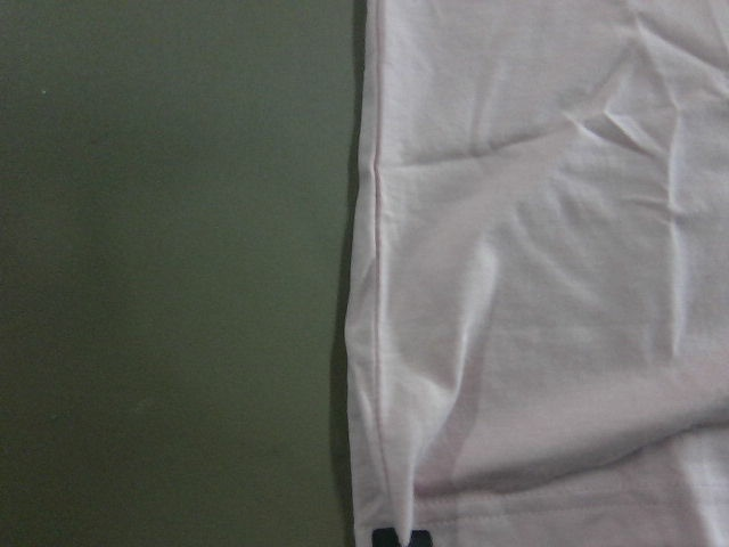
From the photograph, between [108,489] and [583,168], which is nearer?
[108,489]

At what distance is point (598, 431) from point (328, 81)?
5.64 inches

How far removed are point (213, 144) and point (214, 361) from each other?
0.232ft

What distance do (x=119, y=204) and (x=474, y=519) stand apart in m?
0.149

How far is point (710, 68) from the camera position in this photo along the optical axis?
0.187 meters

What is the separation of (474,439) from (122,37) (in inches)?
6.86

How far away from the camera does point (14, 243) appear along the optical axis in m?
0.166

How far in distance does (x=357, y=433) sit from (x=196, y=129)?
0.111 metres

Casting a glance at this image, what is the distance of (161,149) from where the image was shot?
173 millimetres

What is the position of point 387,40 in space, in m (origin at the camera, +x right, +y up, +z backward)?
(0.008, 0.081, -0.182)

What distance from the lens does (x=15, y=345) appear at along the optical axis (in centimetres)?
16.2

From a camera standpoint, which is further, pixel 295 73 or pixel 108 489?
pixel 295 73

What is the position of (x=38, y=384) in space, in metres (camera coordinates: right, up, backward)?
(-0.100, -0.033, -0.161)

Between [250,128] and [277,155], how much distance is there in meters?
0.013

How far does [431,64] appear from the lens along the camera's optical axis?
7.16 inches

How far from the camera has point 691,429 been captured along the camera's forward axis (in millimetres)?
170

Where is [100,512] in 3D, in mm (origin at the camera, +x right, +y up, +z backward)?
(-79, -70, -157)

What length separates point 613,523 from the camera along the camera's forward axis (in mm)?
166

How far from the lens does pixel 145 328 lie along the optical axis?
0.165 metres

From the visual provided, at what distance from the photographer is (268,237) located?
0.171 meters
